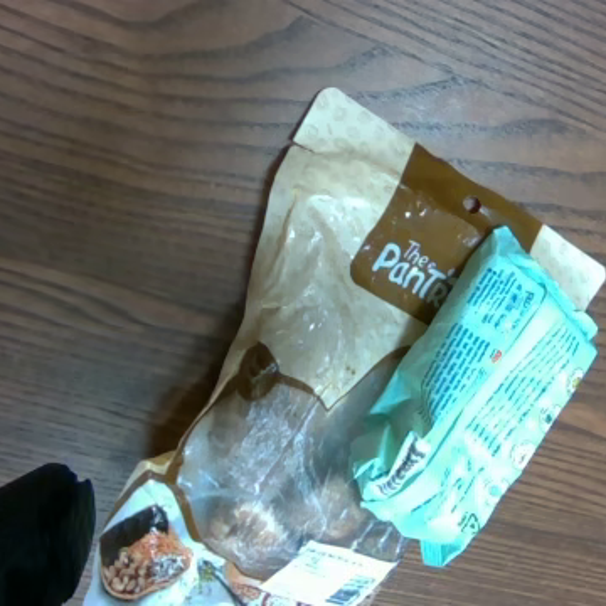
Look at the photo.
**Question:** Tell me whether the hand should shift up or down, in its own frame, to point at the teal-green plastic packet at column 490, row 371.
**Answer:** down

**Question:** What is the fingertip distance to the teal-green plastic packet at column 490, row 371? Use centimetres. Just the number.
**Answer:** 13.2

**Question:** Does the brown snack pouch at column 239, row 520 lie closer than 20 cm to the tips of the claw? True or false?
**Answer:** True.

